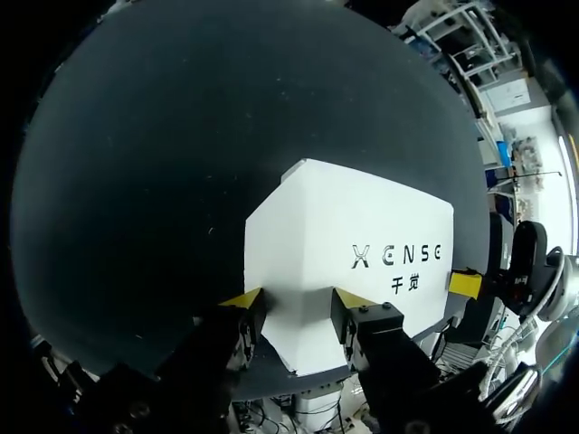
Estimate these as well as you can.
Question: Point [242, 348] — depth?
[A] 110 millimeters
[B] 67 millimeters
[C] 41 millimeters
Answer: B

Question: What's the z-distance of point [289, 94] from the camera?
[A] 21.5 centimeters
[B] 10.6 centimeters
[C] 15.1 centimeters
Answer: C

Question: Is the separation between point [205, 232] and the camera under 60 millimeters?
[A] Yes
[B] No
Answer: B

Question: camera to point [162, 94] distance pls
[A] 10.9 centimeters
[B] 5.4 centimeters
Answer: A

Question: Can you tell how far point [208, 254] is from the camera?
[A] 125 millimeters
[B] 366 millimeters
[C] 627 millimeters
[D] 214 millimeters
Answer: A

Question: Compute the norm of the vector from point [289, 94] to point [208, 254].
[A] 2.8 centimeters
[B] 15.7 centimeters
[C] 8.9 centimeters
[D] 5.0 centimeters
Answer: B

